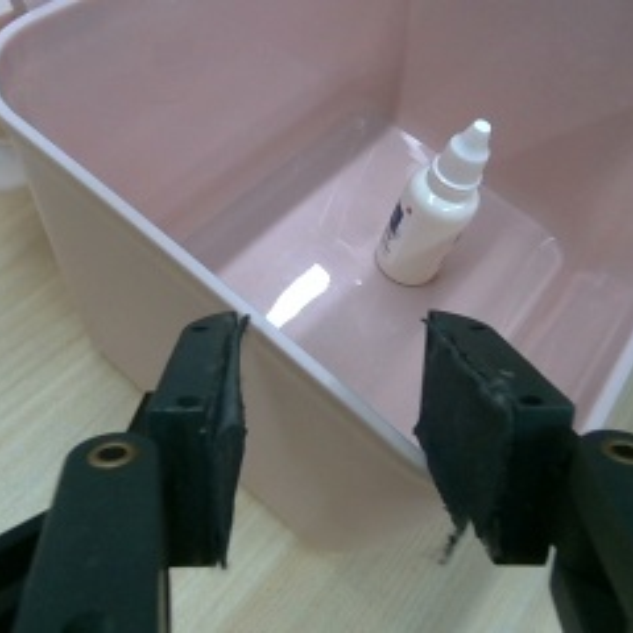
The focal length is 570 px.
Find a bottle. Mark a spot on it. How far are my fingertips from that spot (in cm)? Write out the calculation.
Where the fingertips would meet: pixel (336, 354), depth ≈ 11.4 cm
Bottle: pixel (436, 207), depth ≈ 22.7 cm
Forward = object depth − fingertip depth = 22.7 − 11.4 = 11.3 cm
Right of the fingertips ≈ 4.9 cm
Down from the fingertips ≈ -5.1 cm
Straight-line distance = √(forward² + right² + down²) = √(11.3² + 4.9² + (-5.1)²) = 13.3 cm
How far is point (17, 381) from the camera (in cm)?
22.3
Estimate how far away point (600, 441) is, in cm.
6.7
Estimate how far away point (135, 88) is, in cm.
18.3
